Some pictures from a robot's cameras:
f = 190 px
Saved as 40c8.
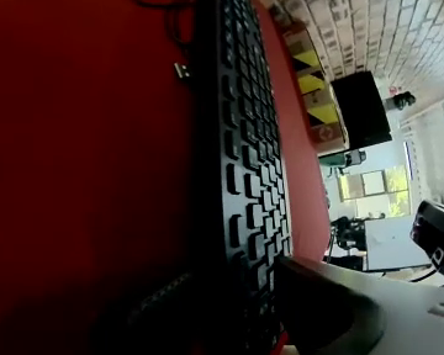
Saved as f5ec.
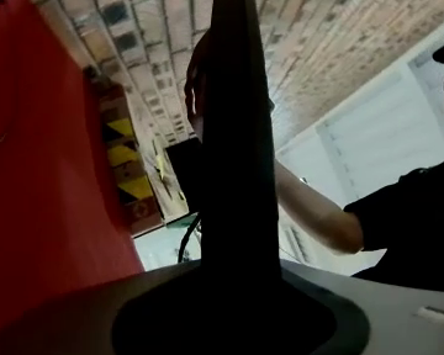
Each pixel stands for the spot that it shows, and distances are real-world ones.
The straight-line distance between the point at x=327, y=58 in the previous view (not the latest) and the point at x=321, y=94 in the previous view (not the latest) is 42 cm.
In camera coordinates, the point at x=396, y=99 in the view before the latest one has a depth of 72 cm.
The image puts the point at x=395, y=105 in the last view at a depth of 140 cm.
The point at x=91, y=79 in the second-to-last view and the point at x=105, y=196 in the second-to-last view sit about 5 cm from each other.
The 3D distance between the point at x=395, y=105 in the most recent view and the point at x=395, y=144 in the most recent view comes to 46 cm.
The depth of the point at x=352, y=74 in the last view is 94 cm.
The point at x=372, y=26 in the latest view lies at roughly 48 cm from the camera.
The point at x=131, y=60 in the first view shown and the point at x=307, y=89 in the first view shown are 47 cm apart.
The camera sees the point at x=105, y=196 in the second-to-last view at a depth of 7 cm.
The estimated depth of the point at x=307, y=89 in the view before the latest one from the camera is 43 cm.
